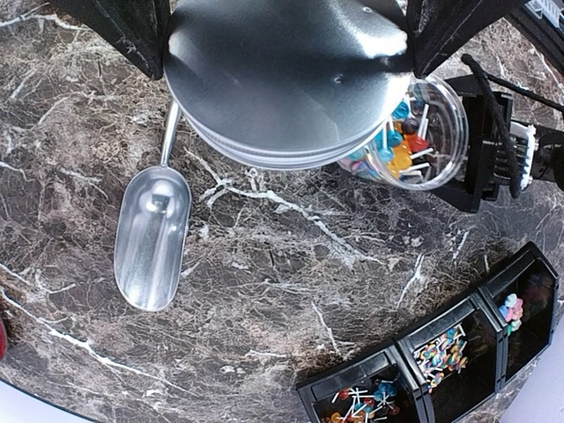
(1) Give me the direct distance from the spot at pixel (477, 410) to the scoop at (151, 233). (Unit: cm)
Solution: 65.4 centimeters
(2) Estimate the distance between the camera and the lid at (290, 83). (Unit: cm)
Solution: 8.5 centimeters
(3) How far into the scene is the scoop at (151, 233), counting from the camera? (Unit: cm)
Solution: 21.2 centimeters
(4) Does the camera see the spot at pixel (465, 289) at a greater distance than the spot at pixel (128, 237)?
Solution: Yes
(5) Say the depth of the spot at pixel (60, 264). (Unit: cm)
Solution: 25.0 centimeters
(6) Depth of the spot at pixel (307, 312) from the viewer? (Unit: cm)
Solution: 30.8 centimeters
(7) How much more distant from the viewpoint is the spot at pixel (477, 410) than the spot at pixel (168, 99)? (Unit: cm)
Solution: 19.3 centimeters
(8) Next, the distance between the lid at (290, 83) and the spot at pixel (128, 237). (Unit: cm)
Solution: 18.6 centimeters
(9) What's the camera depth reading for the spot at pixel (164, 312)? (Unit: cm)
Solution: 28.0 centimeters
